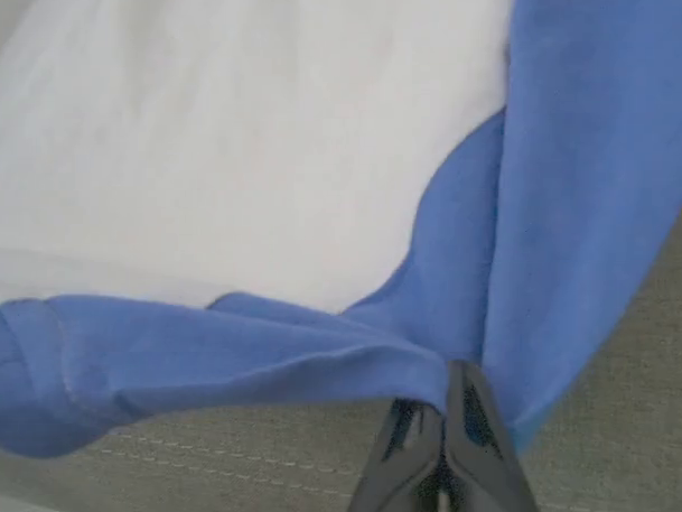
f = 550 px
Is the garment at (x=179, y=104) more than 50 centimetres from where the picture was taken? Format: JSON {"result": false}
Estimate the distance that separates the spot at (x=454, y=238) and the garment at (x=179, y=104). [cm] Format: JSON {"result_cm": 12.8}
the depth at the spot at (x=571, y=37), in cm? Format: JSON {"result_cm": 15.7}
Between the spot at (x=478, y=313) and the spot at (x=78, y=42), what's the distance, in cm? Format: JSON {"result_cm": 21.3}
Could you estimate how far the spot at (x=478, y=313) is from the camera, in cm? Format: JSON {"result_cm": 13.8}
